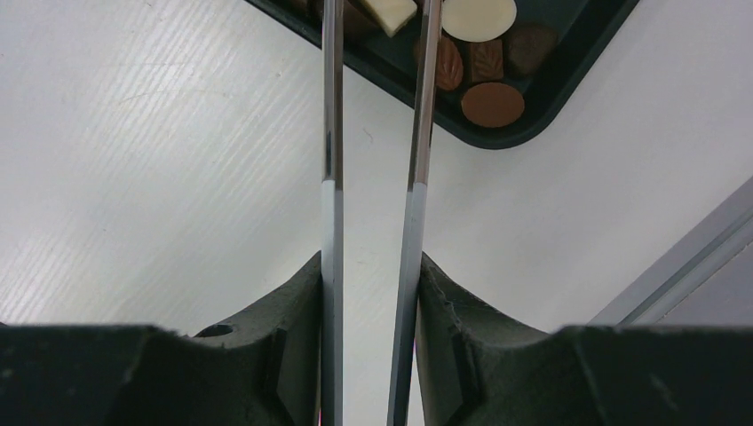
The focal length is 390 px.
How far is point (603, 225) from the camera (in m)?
0.259
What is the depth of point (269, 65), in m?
0.220
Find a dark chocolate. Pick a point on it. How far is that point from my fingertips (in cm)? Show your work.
Where the fingertips would meet: pixel (370, 257), depth ≈ 15.0 cm
Dark chocolate: pixel (493, 104), depth ≈ 21.6 cm
Ahead = object depth − fingertip depth = 21.6 − 15.0 = 6.6 cm
Right of the fingertips ≈ 6.9 cm
Down from the fingertips ≈ -7.9 cm
Total distance = √(ahead² + right² + down²) = √(6.6² + 6.9² + (-7.9)²) = 12.4 cm
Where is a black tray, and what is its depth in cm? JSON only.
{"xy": [587, 21], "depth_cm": 21.2}
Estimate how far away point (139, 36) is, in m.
0.213
